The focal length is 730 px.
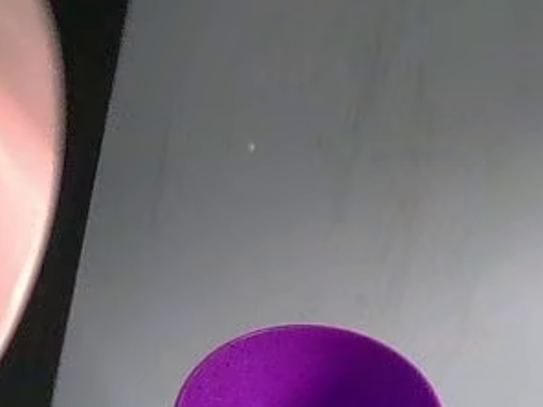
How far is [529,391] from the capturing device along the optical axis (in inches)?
27.86

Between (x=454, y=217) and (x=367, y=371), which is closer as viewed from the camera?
(x=367, y=371)

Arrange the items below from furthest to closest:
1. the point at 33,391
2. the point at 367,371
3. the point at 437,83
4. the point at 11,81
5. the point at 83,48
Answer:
1. the point at 437,83
2. the point at 33,391
3. the point at 83,48
4. the point at 11,81
5. the point at 367,371

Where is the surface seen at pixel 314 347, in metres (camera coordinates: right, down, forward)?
(0.010, 0.032, 0.162)

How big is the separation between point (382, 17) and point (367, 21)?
0.015 meters

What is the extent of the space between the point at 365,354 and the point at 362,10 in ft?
1.984

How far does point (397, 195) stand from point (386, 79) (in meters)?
0.115

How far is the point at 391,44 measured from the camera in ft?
2.343

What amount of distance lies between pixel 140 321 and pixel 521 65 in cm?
46.2

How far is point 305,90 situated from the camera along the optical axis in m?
0.727

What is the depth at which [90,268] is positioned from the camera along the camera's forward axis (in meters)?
0.764

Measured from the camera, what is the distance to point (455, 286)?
713 millimetres

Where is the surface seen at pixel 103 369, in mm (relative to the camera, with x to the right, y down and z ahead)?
(-178, 176, 765)

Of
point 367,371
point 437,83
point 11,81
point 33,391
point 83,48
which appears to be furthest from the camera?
point 437,83

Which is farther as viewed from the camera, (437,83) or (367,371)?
(437,83)

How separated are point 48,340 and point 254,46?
406 mm

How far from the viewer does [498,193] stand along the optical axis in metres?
0.705

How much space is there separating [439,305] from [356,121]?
198mm

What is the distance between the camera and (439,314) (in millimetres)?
716

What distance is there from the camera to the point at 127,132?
2.476 feet

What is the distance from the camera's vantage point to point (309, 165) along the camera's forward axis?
72.9cm

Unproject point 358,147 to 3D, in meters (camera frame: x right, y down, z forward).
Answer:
(0.086, -0.056, 0.722)

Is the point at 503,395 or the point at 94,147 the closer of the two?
the point at 94,147
